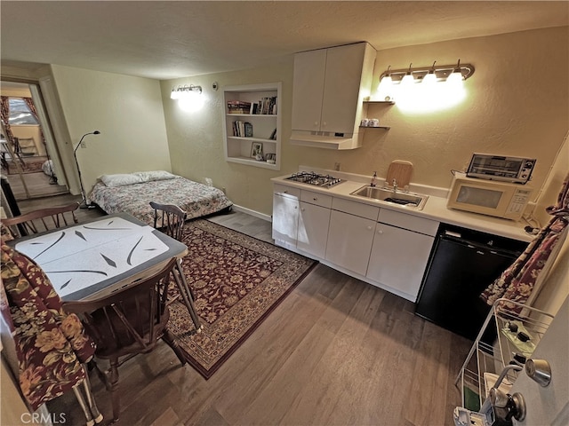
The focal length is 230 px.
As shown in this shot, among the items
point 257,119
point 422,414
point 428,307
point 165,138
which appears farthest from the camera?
point 165,138

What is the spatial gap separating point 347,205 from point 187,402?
1.90m

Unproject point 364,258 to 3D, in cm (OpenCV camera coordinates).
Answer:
(78, 45, 226)

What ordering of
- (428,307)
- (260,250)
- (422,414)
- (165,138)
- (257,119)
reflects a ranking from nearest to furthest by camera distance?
(422,414) → (428,307) → (260,250) → (257,119) → (165,138)

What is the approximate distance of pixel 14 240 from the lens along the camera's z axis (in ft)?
4.99

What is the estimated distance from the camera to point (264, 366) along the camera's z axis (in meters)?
1.55

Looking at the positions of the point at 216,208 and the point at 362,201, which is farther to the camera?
the point at 216,208

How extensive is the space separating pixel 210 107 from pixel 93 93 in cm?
191

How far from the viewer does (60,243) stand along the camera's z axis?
1.50 m

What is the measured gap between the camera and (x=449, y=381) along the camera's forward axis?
1.51 m

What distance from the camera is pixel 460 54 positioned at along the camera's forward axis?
1.90 metres

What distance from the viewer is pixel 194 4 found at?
1461 mm

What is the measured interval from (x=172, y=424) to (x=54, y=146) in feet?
17.3

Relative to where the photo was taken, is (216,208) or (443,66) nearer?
(443,66)

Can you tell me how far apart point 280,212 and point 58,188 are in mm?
5104

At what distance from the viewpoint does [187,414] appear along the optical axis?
1283mm

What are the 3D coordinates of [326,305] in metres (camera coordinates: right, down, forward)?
(0.38, 0.85, 2.08)

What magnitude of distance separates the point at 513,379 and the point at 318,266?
66.3 inches

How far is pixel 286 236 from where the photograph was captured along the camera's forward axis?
2.83m

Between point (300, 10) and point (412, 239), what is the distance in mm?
1873

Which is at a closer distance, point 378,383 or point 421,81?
point 378,383

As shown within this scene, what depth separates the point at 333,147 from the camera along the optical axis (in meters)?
2.31

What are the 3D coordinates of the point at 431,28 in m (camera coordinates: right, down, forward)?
(1.08, -1.36, 1.69)
